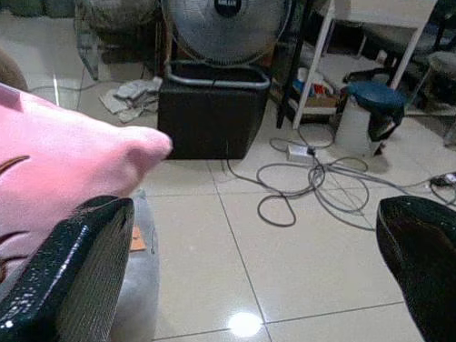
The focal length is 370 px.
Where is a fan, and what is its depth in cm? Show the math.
Pixel: (225, 8)
Opposite edges: (164, 16), (288, 16)
Size in pixels = 288 − 164 = 124 px
Physical size ≈ 44.4 cm
Depth = focal length × physical size / size in pixels = 370 × 44.4 / 124 = 132.5 cm
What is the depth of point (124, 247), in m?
0.10
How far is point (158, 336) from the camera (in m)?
0.92
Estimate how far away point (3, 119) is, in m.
0.20
